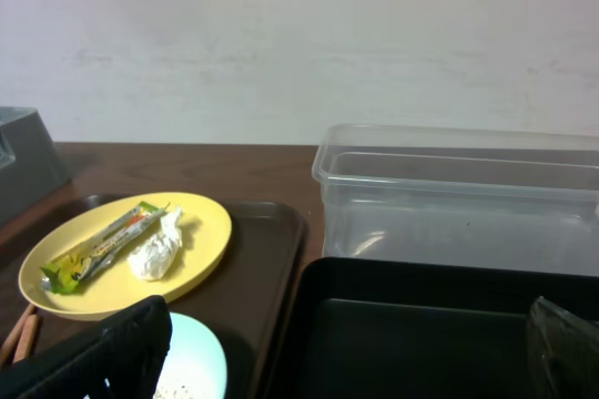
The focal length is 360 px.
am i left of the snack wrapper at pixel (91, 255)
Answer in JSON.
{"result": false}
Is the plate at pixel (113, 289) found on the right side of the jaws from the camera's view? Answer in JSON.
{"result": false}
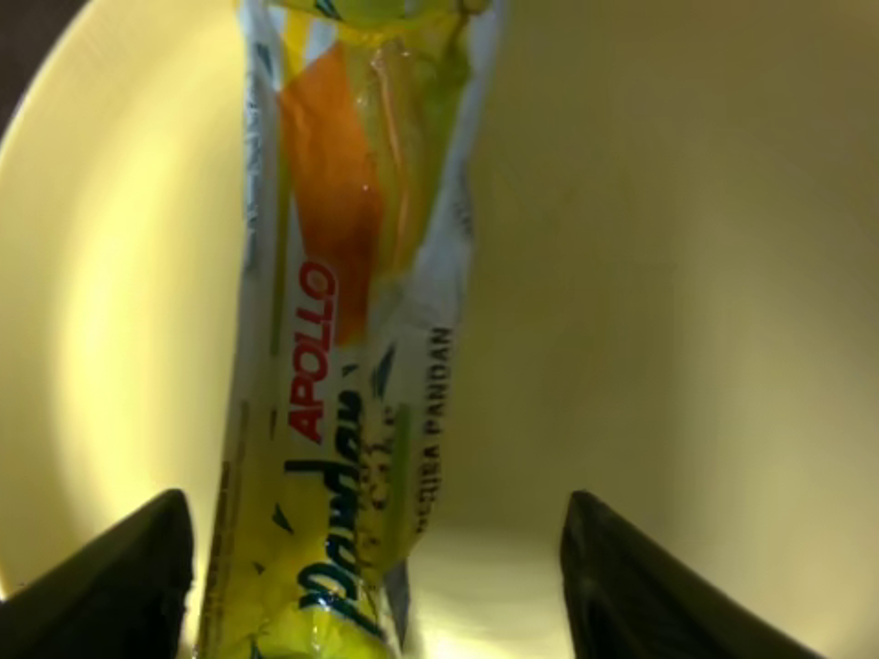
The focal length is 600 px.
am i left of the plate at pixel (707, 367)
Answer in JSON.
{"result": true}
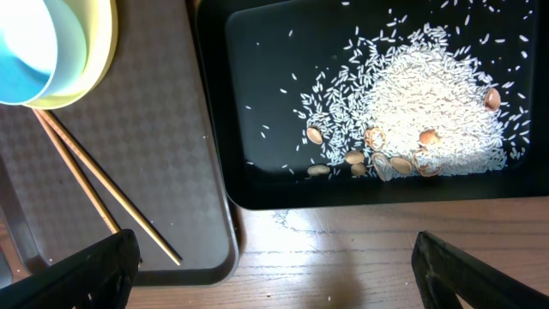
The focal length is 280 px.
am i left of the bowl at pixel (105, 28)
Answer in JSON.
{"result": false}
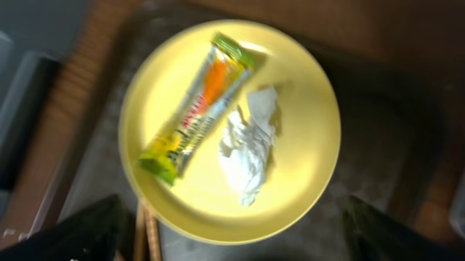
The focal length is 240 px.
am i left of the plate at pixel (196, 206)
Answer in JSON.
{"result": false}
